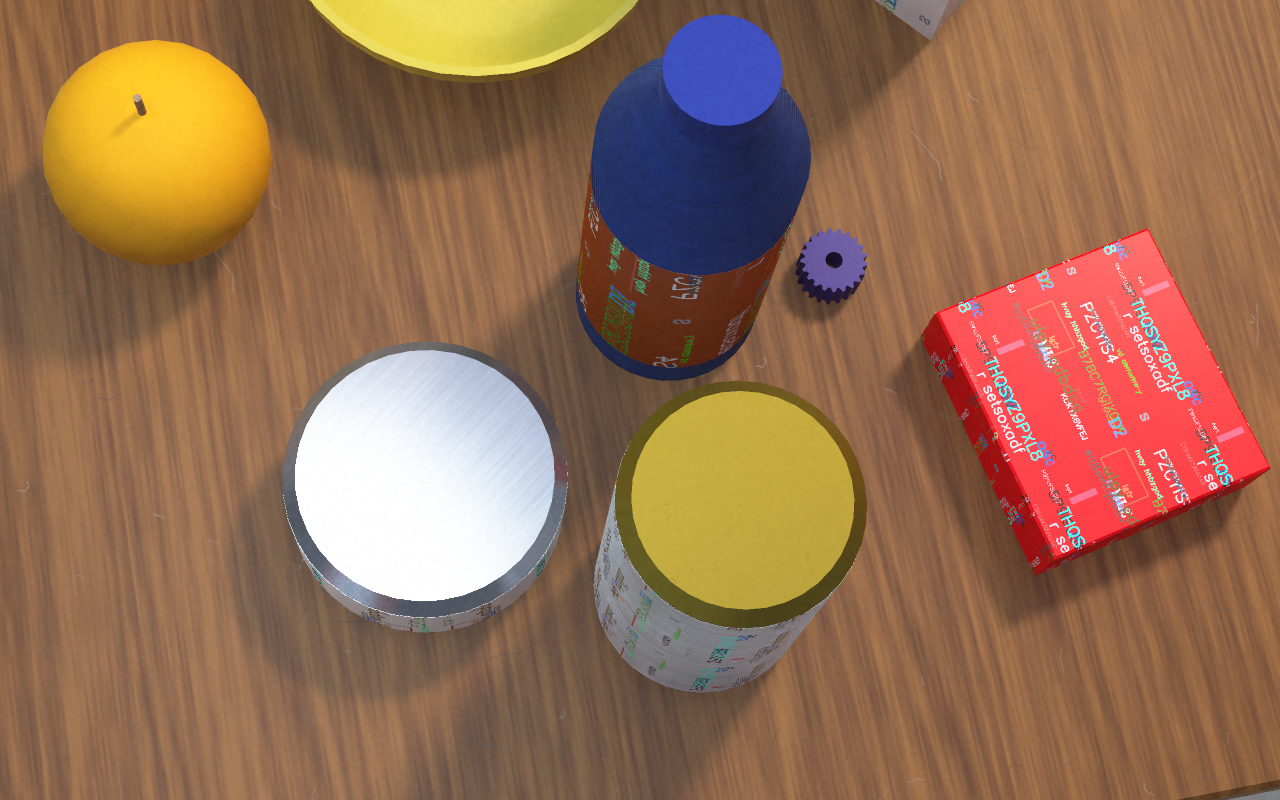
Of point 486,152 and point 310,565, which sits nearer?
point 310,565

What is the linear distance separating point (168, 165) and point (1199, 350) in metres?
0.32

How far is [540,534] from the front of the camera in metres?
0.65

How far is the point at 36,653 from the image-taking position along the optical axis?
66.0 centimetres

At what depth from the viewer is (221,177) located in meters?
0.65

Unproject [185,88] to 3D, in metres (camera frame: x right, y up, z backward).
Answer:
(-0.135, 0.093, -0.648)

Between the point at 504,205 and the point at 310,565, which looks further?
the point at 504,205

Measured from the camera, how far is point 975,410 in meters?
0.68

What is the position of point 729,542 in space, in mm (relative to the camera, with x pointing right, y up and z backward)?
(23, -37, -559)

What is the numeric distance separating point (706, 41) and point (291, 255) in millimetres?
208

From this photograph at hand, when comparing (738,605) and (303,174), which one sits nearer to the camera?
(738,605)

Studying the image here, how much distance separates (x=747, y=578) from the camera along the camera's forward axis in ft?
1.82

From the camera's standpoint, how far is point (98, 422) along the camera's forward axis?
0.68 metres

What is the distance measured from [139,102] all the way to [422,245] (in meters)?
0.11

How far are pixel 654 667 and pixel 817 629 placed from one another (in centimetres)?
6.2

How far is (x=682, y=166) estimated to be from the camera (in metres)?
0.56

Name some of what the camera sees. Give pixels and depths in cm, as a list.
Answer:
- box (1092, 400): 67.7 cm

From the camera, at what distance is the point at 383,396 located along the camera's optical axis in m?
0.65
